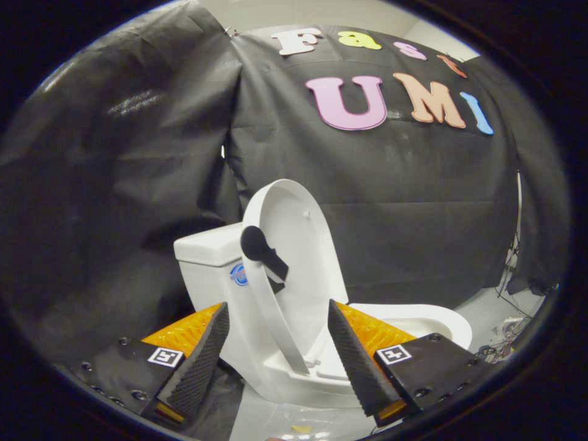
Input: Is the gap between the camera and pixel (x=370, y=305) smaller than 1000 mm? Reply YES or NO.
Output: YES.
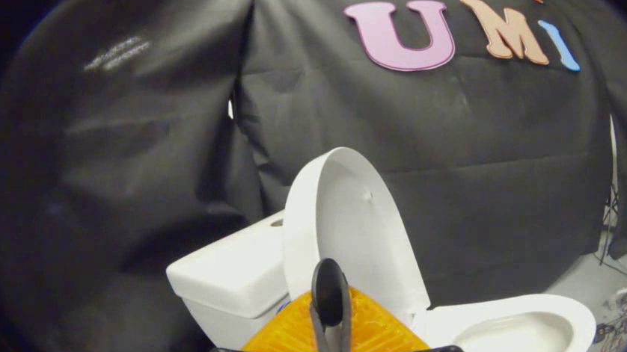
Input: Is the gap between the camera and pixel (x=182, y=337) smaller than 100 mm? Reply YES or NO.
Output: NO.
